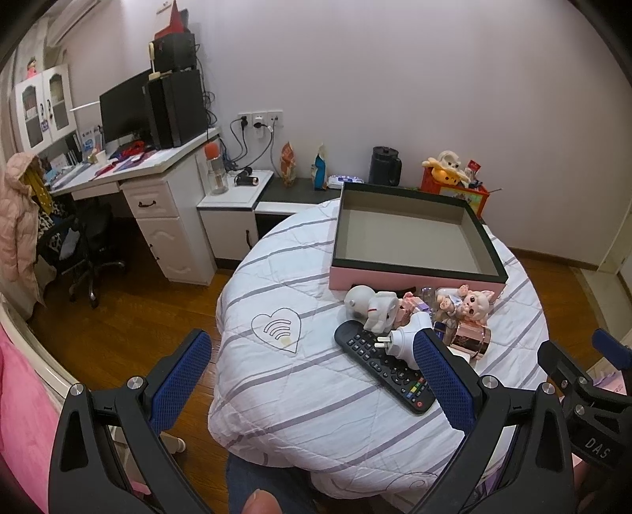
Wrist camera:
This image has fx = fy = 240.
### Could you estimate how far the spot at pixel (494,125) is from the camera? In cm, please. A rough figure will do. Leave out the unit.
88

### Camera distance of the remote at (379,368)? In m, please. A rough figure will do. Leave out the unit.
0.25

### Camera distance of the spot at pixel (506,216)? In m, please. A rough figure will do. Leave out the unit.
1.22

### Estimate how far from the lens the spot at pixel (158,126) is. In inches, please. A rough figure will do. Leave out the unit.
32

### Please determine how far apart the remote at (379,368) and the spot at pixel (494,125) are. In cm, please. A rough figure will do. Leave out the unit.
140

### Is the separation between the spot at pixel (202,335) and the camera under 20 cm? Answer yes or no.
yes

